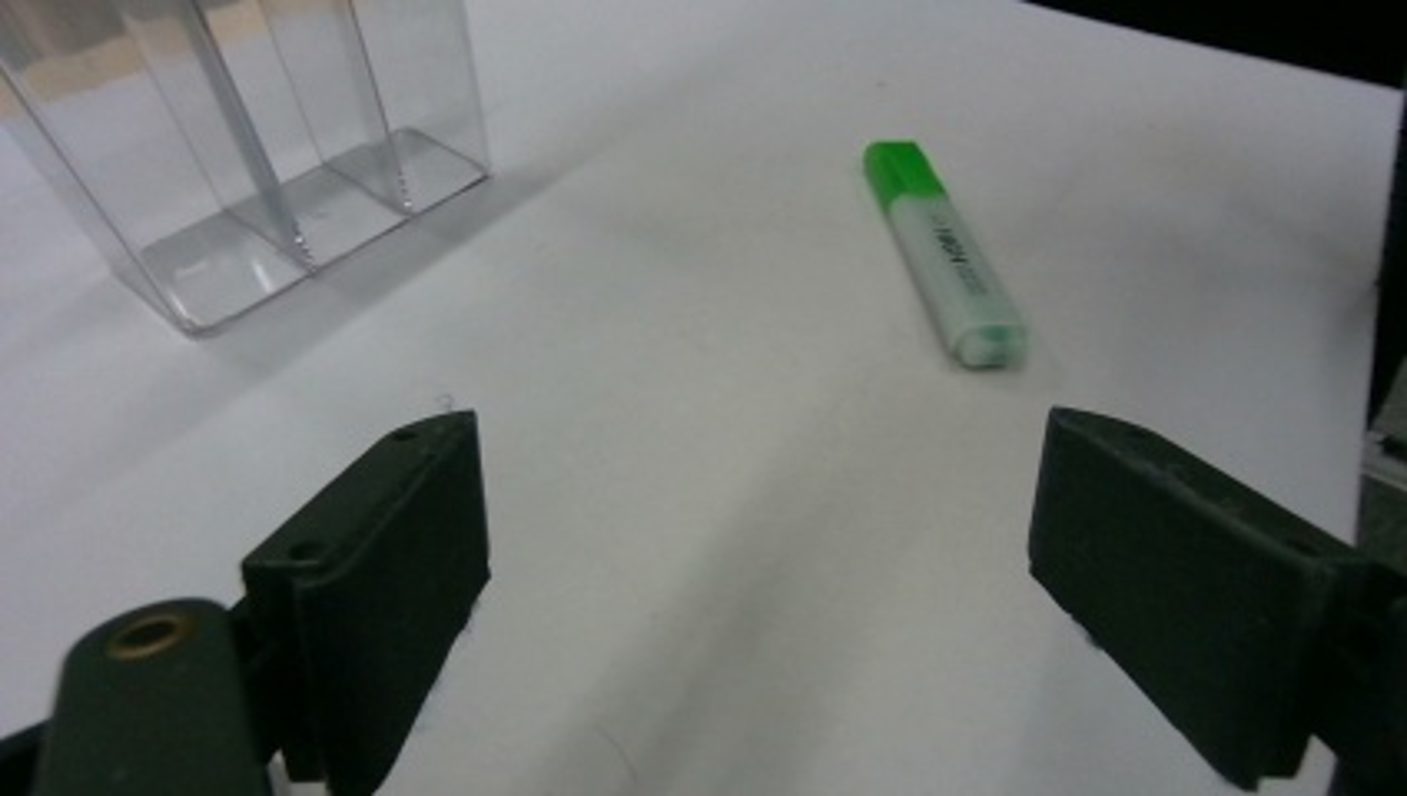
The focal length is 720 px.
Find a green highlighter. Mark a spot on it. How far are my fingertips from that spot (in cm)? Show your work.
Where the fingertips would meet: pixel (764, 446), depth ~ 11.4 cm
Green highlighter: pixel (973, 313), depth ~ 23.1 cm
Ahead = object depth - fingertip depth = 23.1 - 11.4 = 11.7 cm
Right of the fingertips ~ 7.7 cm
Down from the fingertips ~ -3.5 cm
Distance = sqrt(ahead**2 + right**2 + down**2) = sqrt(11.7**2 + 7.7**2 + (-3.5)**2) = 14.4 cm
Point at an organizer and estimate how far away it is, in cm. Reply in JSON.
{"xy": [247, 131], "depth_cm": 20.5}
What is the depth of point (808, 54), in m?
0.38
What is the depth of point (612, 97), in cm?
34.2
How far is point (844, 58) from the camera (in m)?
0.38
